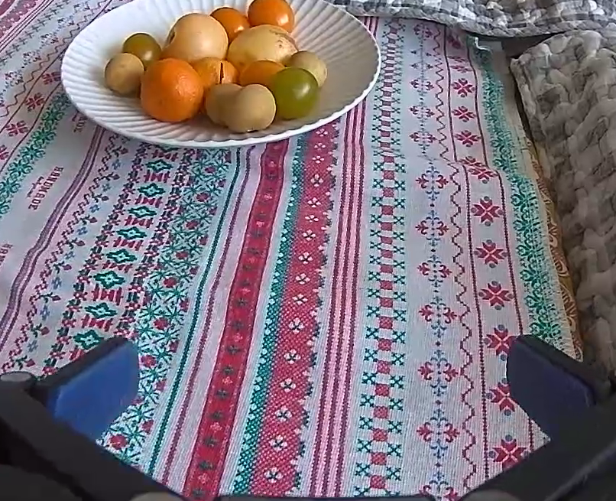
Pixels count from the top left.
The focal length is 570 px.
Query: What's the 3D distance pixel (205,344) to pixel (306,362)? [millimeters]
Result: Approximately 47 mm
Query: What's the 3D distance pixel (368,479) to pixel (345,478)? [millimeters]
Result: Approximately 9 mm
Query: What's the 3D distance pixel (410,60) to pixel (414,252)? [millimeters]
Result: Approximately 201 mm
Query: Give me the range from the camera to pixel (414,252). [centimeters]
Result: Approximately 30.0 cm
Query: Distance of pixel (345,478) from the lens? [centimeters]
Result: Approximately 21.7 cm
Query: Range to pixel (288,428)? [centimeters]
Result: Approximately 23.1 cm
